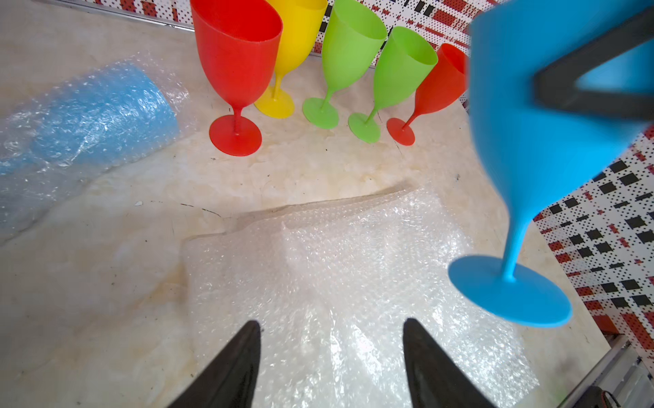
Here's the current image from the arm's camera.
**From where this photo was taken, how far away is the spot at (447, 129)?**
around 61.2 cm

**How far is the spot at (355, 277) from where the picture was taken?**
around 31.4 cm

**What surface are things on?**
They are on a beige, marbled-looking surface.

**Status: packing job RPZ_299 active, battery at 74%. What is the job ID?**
RPZ_299

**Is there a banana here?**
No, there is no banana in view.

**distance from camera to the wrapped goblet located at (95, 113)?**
around 21.5 cm

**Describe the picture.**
A blue plastic goblet is held near the camera above a sheet of bubble wrap, with a row of red, yellow and green goblets behind it and a bubble-wrapped blue item to the left.

